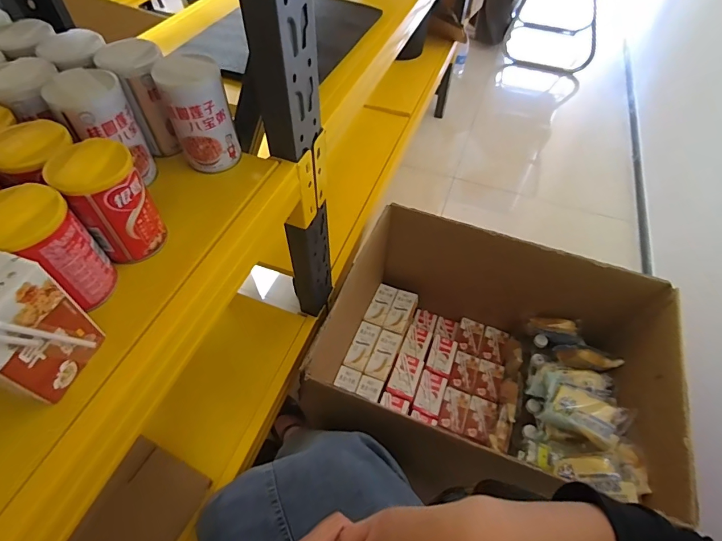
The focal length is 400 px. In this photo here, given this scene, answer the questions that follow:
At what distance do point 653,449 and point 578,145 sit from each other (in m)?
1.948

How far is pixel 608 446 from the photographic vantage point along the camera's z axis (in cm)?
74.0

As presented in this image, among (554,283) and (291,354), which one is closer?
(291,354)

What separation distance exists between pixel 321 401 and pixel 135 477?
301 mm

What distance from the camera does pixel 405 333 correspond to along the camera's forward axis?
102.0cm

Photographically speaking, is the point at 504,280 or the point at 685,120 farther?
the point at 685,120

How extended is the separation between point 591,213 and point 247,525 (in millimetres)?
1590

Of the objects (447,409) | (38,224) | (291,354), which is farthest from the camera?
(447,409)

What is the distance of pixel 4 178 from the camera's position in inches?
12.88

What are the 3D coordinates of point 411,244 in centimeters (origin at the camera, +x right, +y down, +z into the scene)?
(12.5, -6.4, 98.7)

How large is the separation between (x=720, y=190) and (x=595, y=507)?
145.3 centimetres

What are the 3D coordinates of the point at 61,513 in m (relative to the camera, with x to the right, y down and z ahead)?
(-0.220, 0.178, 0.302)

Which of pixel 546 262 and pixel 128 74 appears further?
pixel 546 262

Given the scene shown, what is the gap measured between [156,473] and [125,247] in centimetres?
44.2

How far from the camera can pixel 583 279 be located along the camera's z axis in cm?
87.9

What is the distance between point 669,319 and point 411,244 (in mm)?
536

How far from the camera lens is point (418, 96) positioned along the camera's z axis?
4.921 feet

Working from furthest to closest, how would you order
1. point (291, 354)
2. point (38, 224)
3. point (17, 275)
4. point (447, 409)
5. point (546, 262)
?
point (447, 409), point (546, 262), point (291, 354), point (38, 224), point (17, 275)

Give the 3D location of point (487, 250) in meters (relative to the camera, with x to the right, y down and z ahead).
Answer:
(0.297, -0.049, 0.936)

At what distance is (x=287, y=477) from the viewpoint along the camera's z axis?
542 millimetres

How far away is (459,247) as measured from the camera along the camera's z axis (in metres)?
0.957

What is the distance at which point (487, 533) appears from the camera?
260 mm

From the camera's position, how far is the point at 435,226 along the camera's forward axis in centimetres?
91.6
